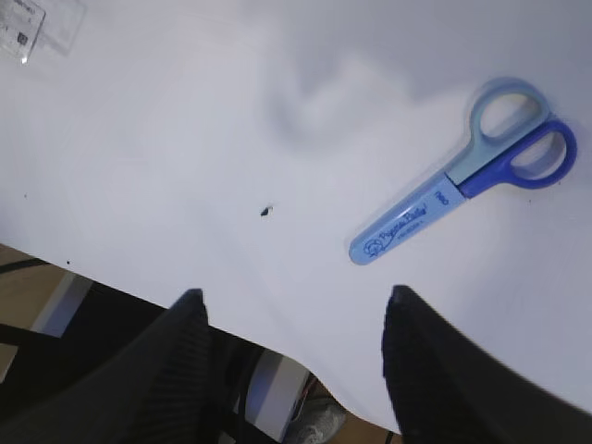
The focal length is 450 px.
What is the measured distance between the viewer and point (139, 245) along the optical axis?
0.924 ft

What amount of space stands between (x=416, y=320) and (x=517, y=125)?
15.6 centimetres

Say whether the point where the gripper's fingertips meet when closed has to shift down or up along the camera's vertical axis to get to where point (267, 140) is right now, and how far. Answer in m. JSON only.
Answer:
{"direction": "up", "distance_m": 0.060}

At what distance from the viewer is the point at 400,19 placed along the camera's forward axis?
20.9cm

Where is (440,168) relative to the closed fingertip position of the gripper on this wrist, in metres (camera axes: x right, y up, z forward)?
(0.074, 0.043, 0.110)

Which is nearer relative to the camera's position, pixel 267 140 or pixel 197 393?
pixel 197 393

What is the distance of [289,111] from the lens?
9.23 inches

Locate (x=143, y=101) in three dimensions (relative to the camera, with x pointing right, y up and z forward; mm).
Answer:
(-83, 56, 247)

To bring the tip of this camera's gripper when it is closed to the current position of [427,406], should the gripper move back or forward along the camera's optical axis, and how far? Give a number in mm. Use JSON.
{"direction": "back", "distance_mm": 34}

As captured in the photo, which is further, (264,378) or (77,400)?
(264,378)

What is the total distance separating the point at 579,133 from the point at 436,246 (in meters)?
0.086

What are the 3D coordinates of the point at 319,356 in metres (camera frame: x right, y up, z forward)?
(0.014, -0.096, 0.287)

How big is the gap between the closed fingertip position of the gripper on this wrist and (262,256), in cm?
14.9

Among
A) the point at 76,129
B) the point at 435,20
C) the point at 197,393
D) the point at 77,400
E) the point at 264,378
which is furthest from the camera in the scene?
the point at 264,378

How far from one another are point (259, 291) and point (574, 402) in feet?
0.640

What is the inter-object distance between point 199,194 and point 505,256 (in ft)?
0.561

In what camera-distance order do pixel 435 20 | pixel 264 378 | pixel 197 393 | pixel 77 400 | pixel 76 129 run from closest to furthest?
pixel 77 400 < pixel 197 393 < pixel 435 20 < pixel 76 129 < pixel 264 378

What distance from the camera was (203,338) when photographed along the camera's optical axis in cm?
11.0

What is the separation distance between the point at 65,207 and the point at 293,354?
169mm

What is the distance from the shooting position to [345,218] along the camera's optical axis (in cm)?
25.0

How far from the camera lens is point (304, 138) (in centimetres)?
23.8

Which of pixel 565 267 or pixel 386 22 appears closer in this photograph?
pixel 386 22

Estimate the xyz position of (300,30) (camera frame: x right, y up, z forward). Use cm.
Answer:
(0.1, 8.4, 21.9)

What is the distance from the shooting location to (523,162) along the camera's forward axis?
0.730ft

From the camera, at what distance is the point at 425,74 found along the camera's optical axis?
0.709ft

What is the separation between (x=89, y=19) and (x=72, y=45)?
0.018 metres

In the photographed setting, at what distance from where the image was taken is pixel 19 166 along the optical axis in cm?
27.6
